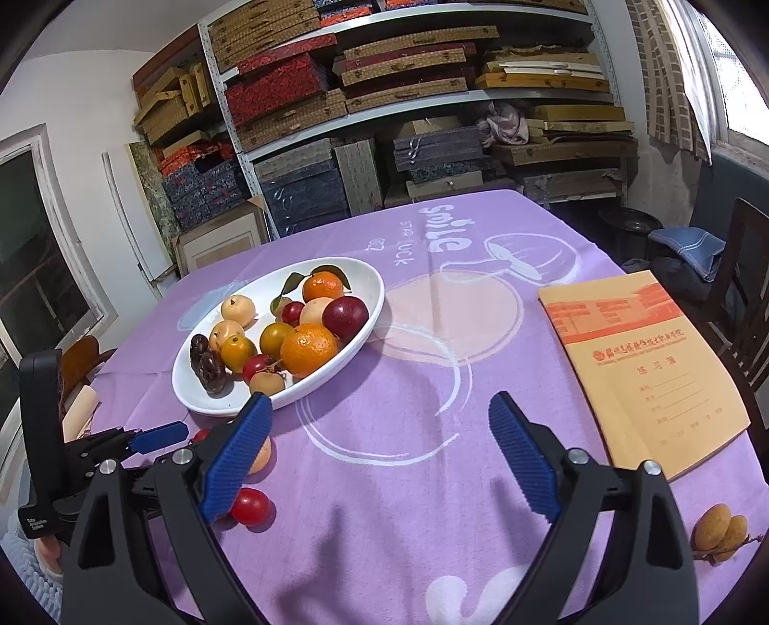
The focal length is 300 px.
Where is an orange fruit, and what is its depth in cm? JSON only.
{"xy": [308, 348], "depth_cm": 22.6}
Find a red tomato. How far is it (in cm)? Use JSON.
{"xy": [252, 506], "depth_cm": 14.8}
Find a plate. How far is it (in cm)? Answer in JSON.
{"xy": [364, 279], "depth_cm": 33.1}
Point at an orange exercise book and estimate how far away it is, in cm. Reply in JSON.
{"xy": [599, 322], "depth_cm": 20.8}
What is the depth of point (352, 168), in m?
1.24
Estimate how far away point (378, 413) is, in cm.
21.2
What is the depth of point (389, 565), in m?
0.12
